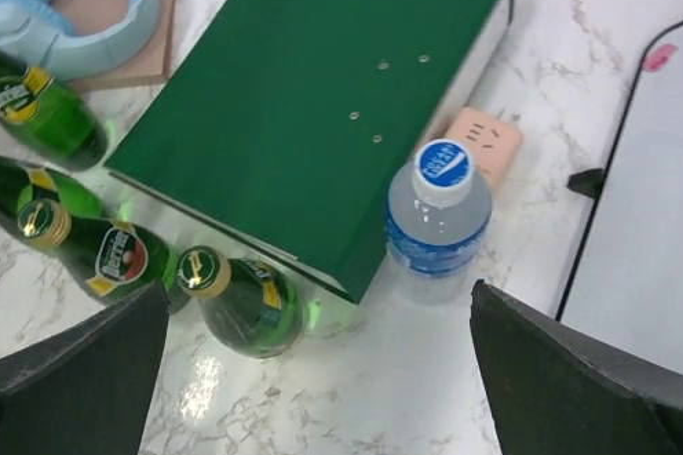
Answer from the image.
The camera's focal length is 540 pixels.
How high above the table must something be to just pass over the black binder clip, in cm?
Roughly 2.8 centimetres.
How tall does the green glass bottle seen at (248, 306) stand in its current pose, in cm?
Roughly 18.8 centimetres.
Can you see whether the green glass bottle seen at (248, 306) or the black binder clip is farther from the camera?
The black binder clip.
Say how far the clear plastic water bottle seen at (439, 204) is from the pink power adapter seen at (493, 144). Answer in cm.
Roughly 17.7 centimetres.
